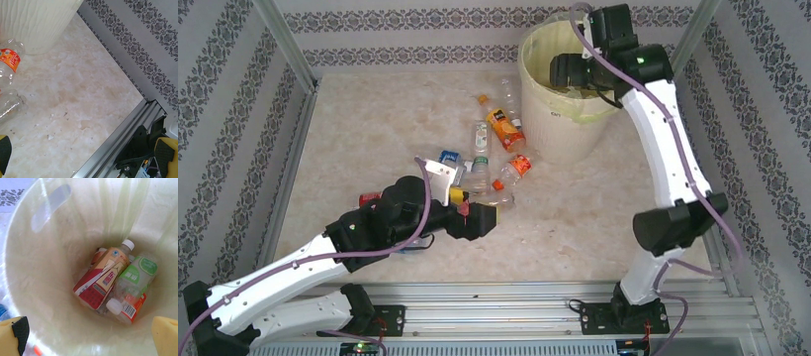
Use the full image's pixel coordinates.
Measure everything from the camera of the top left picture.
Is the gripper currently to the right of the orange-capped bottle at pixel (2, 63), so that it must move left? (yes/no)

Yes.

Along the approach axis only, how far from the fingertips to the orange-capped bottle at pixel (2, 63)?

0.240 metres.

